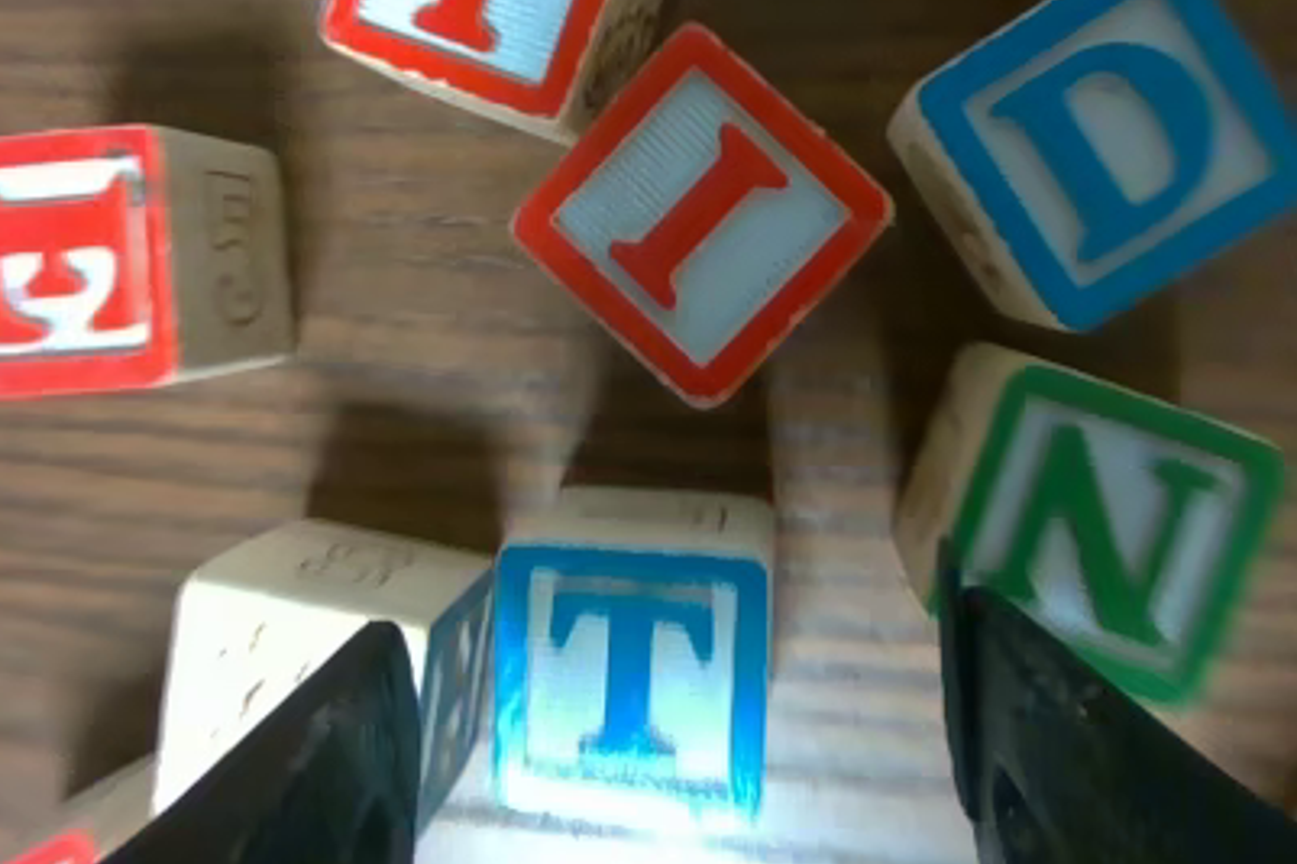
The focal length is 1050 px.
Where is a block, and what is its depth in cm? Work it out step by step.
Location: (1104, 150)
Endpoints: (1022, 20), (1183, 274)
Size in the image = sqrt((1183 - 1022)**2 + (274 - 20)**2) = 301 px
Real size ~ 3.0 cm
Distance = focal length * real size / size in the image = 1050 * 3.0 / 301 = 10.5 cm
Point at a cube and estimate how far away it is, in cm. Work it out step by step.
Location: (703, 215)
Endpoints: (604, 321), (797, 112)
Size in the image = sqrt((797 - 604)**2 + (321 - 112)**2) = 284 px
Real size ~ 3.0 cm
Distance = focal length * real size / size in the image = 1050 * 3.0 / 284 = 11.1 cm
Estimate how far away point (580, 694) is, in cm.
11.4
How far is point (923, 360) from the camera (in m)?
0.14
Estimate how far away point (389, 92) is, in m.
0.15
